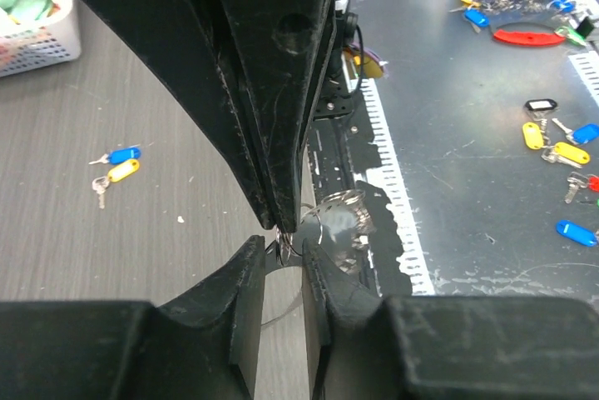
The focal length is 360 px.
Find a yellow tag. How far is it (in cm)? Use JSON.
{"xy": [531, 129], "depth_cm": 54.0}
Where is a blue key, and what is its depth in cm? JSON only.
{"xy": [571, 229], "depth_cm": 47.1}
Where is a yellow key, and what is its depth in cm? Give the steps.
Location: (130, 166)
Opposite edges: (109, 178), (138, 162)
Apparent span = √((138 - 109)² + (178 - 162)²) = 33 px
Real span ≈ 4.8 cm
Depth = focal length × real span / apparent span = 360 × 4.8 / 33 = 52.4 cm
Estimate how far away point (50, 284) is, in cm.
47.0
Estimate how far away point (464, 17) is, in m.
0.65
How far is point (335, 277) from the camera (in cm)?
9.9
